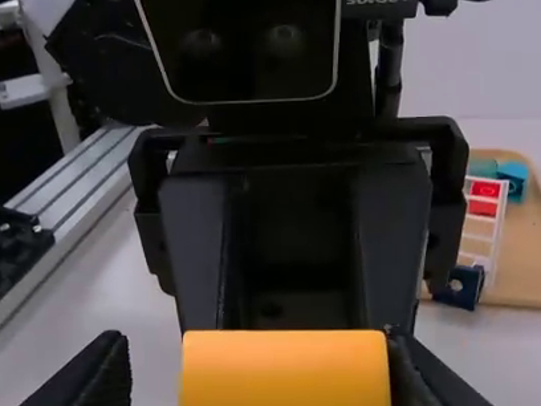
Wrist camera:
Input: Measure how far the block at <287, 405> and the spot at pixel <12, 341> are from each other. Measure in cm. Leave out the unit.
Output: 45.9
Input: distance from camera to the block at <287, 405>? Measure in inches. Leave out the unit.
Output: 3.1
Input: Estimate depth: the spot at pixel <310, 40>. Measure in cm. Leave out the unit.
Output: 11.5
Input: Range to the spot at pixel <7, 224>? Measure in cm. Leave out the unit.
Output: 53.0
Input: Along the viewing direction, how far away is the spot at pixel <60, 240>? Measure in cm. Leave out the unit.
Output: 54.1
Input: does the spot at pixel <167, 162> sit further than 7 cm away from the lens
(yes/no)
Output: Yes
